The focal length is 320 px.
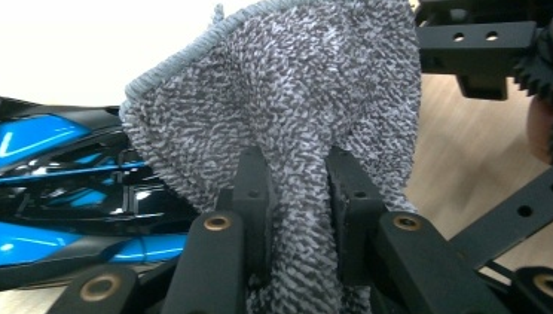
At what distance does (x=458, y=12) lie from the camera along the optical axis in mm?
127

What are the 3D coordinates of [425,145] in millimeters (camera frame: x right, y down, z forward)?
(77, -6, 169)

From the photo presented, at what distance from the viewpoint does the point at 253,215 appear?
0.072 metres

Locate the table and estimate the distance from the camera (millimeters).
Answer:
(58, 33), 162 millimeters

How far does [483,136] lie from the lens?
0.580 feet

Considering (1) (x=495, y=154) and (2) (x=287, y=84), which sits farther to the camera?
(1) (x=495, y=154)

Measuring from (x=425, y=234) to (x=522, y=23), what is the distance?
3.52 inches

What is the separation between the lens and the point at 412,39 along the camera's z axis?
10.1 centimetres

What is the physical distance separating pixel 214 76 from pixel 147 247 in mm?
59

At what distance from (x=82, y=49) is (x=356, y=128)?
5.76 inches

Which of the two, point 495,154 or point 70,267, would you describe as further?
point 495,154

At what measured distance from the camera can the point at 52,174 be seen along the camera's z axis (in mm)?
108

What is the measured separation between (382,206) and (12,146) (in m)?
0.125

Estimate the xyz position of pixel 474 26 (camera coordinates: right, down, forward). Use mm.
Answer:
(70, -46, 115)

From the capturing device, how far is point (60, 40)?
16.1 cm

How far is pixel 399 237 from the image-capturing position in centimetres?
6.4

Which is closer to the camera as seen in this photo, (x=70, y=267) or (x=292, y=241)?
(x=292, y=241)

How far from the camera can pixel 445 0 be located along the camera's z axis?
12.6 centimetres
